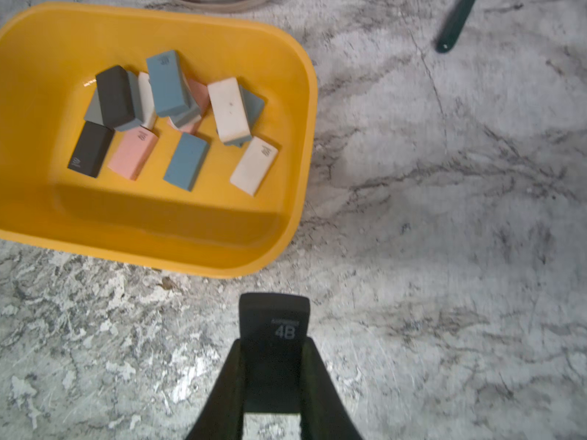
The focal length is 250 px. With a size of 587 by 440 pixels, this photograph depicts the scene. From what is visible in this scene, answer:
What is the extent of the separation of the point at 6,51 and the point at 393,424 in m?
0.403

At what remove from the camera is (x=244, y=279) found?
214 mm

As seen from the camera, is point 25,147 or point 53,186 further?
point 53,186

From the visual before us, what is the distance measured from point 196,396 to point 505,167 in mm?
322

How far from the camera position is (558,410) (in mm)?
210

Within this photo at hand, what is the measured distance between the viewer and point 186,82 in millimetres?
200

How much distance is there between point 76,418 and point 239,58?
310mm

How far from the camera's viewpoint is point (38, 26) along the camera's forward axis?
0.171 metres

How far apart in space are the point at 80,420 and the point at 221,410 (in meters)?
0.238

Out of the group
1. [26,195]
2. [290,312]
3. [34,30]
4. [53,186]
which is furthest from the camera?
[53,186]

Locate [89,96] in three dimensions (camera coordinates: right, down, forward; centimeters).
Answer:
(-20.2, -11.3, 22.5)

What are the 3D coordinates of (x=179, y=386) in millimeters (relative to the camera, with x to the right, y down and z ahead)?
(-97, 130, 203)

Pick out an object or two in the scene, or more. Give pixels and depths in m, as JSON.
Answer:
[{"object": "yellow storage box", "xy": [25, 235], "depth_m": 0.148}, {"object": "black eraser", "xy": [274, 316], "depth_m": 0.083}]

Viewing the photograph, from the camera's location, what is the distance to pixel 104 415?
0.198m

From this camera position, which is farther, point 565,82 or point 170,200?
point 565,82

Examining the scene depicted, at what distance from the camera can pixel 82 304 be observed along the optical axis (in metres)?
0.207

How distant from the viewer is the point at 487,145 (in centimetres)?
23.2

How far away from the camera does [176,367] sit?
204 millimetres
